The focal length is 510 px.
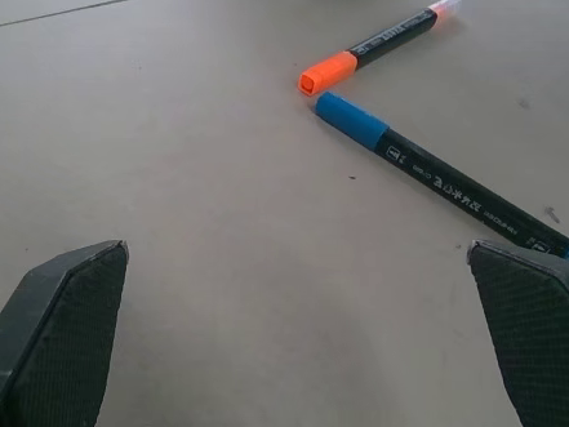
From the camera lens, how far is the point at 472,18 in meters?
0.312

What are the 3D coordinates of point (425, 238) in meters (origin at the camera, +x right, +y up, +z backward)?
(0.052, -0.009, -0.194)

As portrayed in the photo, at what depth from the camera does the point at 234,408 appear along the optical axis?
5.28 inches

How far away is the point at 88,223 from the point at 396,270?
0.105 metres

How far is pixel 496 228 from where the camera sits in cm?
20.2

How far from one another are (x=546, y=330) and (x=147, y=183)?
5.45 inches

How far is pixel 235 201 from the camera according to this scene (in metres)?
0.185

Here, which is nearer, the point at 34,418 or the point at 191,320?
the point at 34,418

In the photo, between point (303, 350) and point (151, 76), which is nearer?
point (303, 350)

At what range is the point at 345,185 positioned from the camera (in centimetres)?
20.4

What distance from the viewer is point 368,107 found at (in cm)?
23.8

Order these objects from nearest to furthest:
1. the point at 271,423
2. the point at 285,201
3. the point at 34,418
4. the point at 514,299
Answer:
the point at 34,418 → the point at 514,299 → the point at 271,423 → the point at 285,201

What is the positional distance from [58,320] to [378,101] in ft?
0.663

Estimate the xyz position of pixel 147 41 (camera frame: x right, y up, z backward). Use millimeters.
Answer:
(-64, 81, -239)

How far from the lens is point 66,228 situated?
161mm

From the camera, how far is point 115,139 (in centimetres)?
19.3

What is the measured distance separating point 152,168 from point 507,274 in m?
0.133

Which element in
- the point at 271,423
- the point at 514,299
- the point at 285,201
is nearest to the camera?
the point at 514,299

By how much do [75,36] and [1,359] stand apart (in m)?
0.210

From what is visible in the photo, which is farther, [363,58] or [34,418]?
[363,58]

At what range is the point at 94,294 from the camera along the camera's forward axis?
0.080 m

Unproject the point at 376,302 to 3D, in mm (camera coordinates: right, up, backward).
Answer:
(29, -29, -167)

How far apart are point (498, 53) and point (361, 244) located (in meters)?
0.170
